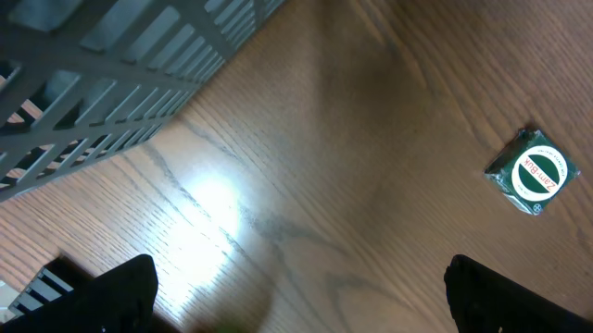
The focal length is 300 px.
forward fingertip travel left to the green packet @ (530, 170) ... 19.9 centimetres
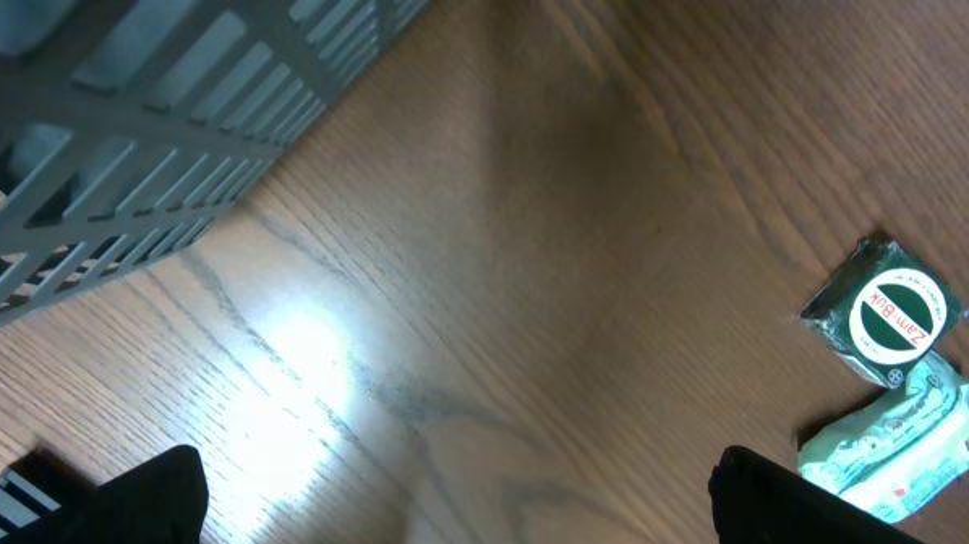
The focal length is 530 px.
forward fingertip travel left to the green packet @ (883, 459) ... 16.0 centimetres
